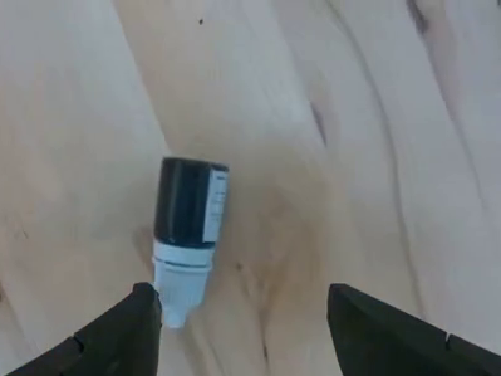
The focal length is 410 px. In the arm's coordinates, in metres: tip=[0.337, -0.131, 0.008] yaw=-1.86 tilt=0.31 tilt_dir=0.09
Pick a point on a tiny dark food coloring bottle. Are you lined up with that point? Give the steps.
Tiny dark food coloring bottle: at (192, 190)
Spot straight below the gripper: (247, 285)
Offset right in the image ≈ -0.015 m
Offset up in the image ≈ 0.029 m
Image right, in the arm's axes = (cos(yaw), sin(yaw)) = (cos(-1.86), sin(-1.86)) = (-0.285, -0.958)
Image up, in the arm's axes = (-sin(yaw), cos(yaw)) = (0.958, -0.285)
Move = offset right * image right + offset up * image up = -0.015 * (-0.285, -0.958) + 0.029 * (0.958, -0.285) = (0.032, 0.006) m
Target = tip + move = (0.337, -0.131) + (0.032, 0.006) = (0.369, -0.125) m
Distance to move = sqrt(0.032^2 + 0.006^2) = 0.033 m
Lined up (within 0.02 m)? 0.033 >= 0.02, so no
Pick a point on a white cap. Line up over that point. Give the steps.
White cap: at (183, 264)
Spot straight below the gripper: (247, 285)
Offset right in the image ≈ -0.017 m
Offset up in the image ≈ 0.009 m
Image right, in the arm's axes = (cos(yaw), sin(yaw)) = (cos(-1.86), sin(-1.86)) = (-0.285, -0.958)
Image up, in the arm's axes = (-sin(yaw), cos(yaw)) = (0.958, -0.285)
Move = offset right * image right + offset up * image up = -0.017 * (-0.285, -0.958) + 0.009 * (0.958, -0.285) = (0.013, 0.014) m
Target = tip + move = (0.337, -0.131) + (0.013, 0.014) = (0.350, -0.117) m
Distance to move = sqrt(0.013^2 + 0.014^2) = 0.019 m
Already lined up (within 0.02 m)? 0.019 < 0.02, so yes
